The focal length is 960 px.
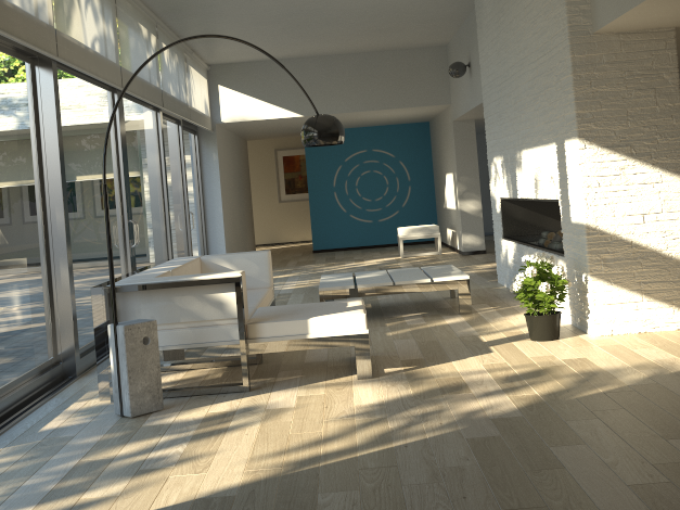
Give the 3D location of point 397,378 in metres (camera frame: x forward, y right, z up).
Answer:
(5.46, 0.32, -0.69)

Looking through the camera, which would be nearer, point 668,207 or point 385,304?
point 668,207

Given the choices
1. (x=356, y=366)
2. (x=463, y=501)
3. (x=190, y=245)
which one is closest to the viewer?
(x=463, y=501)

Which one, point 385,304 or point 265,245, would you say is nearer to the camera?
point 385,304

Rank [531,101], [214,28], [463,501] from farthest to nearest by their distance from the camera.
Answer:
[214,28], [531,101], [463,501]

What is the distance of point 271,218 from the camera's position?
2120cm

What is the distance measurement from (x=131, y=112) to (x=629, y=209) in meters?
4.66

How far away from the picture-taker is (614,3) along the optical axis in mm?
5605

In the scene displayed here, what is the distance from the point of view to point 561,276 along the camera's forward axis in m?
6.17

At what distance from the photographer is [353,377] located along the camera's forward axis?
220 inches

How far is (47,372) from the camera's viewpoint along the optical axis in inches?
236

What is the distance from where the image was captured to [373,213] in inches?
683

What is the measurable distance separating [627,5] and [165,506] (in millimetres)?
3720

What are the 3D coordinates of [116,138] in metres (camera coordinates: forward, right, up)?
(8.02, -1.88, 0.98)

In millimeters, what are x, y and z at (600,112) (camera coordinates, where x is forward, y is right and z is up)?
(6165, 1684, 922)

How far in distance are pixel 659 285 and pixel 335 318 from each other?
222 cm

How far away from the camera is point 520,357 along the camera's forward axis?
5766 mm

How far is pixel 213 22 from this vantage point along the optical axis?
34.4 feet

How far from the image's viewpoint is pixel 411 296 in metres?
9.35

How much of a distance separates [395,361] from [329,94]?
839cm

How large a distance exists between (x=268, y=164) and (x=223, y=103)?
731 centimetres

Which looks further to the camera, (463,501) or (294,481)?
(294,481)

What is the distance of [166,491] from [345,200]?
1379 cm
